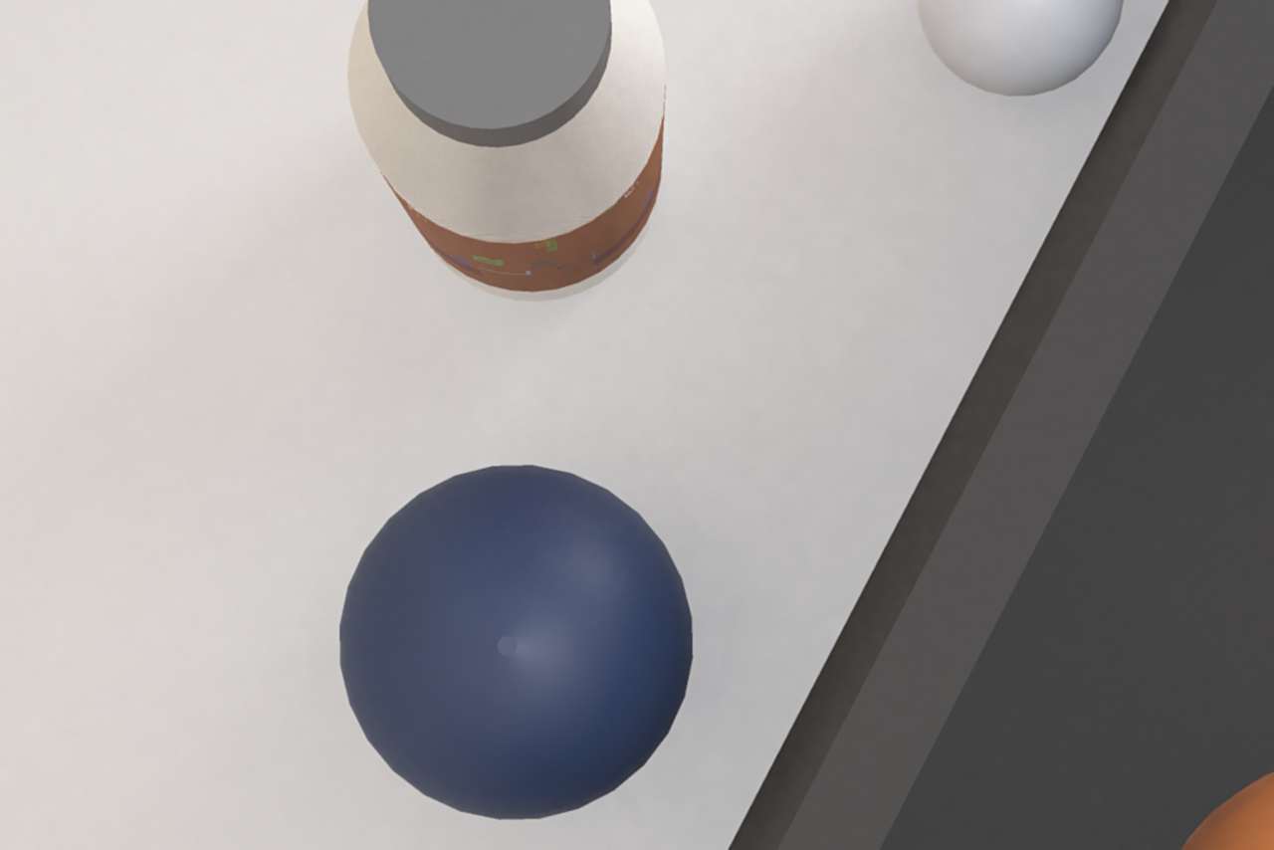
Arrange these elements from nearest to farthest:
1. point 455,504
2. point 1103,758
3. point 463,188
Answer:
1. point 463,188
2. point 455,504
3. point 1103,758

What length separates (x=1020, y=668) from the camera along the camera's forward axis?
0.41 metres

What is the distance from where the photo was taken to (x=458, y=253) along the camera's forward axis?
0.37 m

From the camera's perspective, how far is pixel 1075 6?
39.1 cm

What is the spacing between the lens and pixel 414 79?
29.7 centimetres

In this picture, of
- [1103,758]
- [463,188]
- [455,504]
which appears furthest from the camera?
[1103,758]

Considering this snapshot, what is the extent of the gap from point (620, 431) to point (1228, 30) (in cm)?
12.7

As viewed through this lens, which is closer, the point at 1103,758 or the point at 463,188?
the point at 463,188

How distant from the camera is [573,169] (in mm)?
324

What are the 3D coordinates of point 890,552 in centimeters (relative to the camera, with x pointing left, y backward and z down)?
(-4.2, -40.3, 2.1)

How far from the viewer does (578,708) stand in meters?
0.36

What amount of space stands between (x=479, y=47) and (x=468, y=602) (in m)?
0.10

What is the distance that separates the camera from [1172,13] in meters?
0.40

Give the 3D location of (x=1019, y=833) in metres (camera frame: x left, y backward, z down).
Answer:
(-0.065, -0.411, 0.070)

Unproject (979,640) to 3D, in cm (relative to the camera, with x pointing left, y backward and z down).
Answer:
(-4.9, -34.2, 3.0)

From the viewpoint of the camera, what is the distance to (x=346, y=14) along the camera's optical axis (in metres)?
0.42

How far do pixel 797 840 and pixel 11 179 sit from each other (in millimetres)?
185

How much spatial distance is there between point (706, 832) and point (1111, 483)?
9.2 centimetres

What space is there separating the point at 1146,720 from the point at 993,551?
0.09m

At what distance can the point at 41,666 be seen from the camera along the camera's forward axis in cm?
41.7

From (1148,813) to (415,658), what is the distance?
0.438 ft

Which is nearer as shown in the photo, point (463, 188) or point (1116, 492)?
point (463, 188)
